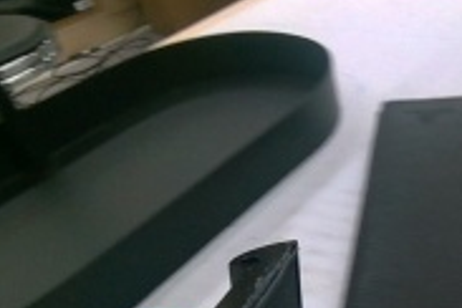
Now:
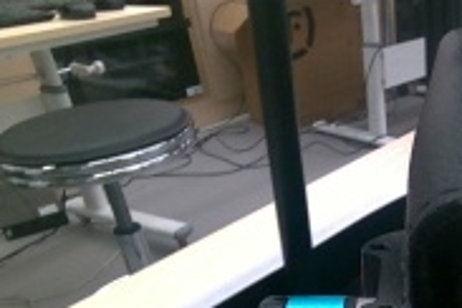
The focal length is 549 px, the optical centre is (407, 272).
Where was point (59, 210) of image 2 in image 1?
out of view
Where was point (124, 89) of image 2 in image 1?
[6, 11]
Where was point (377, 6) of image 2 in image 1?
out of view
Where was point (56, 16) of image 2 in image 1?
out of view
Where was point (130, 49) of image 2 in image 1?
out of view
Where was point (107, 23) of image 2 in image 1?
out of view
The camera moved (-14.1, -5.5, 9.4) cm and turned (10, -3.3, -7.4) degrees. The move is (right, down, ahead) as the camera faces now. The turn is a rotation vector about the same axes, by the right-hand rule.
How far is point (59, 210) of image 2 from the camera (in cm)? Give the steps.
Match in image 1: out of view, so can't triangulate
Depth ≈ 173.4 cm
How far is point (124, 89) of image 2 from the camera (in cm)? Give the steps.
Match in image 1: (6, 11)
Lens distortion: too large to triangulate
Depth ≈ 226.9 cm
